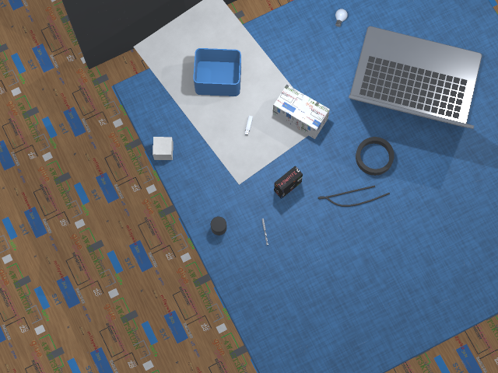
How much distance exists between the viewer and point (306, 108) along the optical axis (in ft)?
9.197

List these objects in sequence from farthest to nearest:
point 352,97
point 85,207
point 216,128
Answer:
point 85,207
point 216,128
point 352,97

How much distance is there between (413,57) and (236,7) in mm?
937

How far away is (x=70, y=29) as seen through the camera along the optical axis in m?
3.655

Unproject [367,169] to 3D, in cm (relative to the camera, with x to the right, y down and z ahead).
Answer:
(30.2, -4.5, 281.3)

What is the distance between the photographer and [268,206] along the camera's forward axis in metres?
2.812

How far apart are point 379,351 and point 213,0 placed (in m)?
1.028

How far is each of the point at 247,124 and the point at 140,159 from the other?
755 millimetres

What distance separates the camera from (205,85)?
282.9 cm

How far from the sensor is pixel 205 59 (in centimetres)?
290.4

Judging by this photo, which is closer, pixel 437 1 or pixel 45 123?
pixel 437 1

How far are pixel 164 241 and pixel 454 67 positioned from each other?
109.0cm

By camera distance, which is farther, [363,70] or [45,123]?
[45,123]

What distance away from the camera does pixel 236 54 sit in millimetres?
2863

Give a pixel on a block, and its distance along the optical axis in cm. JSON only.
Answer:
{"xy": [163, 148], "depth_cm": 280.6}

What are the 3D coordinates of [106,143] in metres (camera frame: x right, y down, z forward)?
(-0.455, -0.138, 3.546)

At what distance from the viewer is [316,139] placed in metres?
2.861

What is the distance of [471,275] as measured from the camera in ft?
9.059
